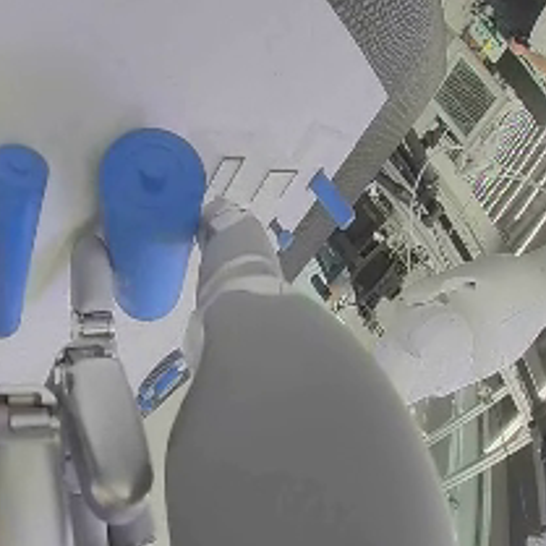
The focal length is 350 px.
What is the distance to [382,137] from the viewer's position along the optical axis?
488mm

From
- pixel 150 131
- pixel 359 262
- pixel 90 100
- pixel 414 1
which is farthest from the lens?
pixel 359 262

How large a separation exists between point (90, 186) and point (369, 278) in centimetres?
188.4

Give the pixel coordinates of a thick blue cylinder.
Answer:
[150, 215]

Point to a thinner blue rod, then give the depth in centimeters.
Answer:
(14, 236), 6.9 centimeters

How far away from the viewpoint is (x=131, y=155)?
102 millimetres

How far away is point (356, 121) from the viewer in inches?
12.54

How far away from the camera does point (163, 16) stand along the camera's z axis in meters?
0.089

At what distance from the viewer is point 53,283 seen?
0.116 metres

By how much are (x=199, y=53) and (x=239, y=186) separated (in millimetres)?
62

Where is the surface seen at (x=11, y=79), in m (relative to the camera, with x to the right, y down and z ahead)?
(-0.055, -0.038, 0.061)

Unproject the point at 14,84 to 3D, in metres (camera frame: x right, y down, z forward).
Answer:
(-0.055, -0.038, 0.062)

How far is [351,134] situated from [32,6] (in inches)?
11.87

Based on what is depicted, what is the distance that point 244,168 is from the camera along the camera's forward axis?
0.160m

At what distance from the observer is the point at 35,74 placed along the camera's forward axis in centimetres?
6.6

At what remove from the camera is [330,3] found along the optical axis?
16.0cm

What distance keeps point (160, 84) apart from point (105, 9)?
3.2 centimetres

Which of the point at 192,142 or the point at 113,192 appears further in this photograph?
the point at 192,142

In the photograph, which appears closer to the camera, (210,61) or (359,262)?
(210,61)
